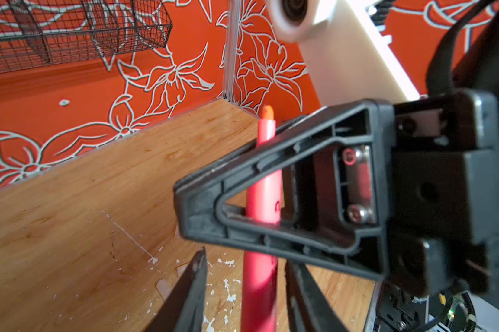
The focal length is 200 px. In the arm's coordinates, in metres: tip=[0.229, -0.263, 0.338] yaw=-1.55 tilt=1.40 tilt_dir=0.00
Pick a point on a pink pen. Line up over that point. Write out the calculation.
Pink pen: at (264, 193)
Spot straight below the gripper: (240, 261)
Error right in the image ≈ 0.007 m
Error up in the image ≈ 0.011 m
Image right, in the arm's axes = (cos(yaw), sin(yaw)) = (cos(-1.55), sin(-1.55)) = (0.021, -1.000)
Image up, in the arm's axes = (-sin(yaw), cos(yaw)) = (1.000, 0.021)
Move = error right × image right + error up × image up = 0.007 × (0.021, -1.000) + 0.011 × (1.000, 0.021) = (0.011, -0.007) m
Goal = tip + move = (0.229, -0.263) + (0.011, -0.007) = (0.240, -0.270) m
Length of the move = √(0.011² + (-0.007)²) = 0.013 m
Lined up already (within 0.02 m)? 0.013 < 0.02, so yes
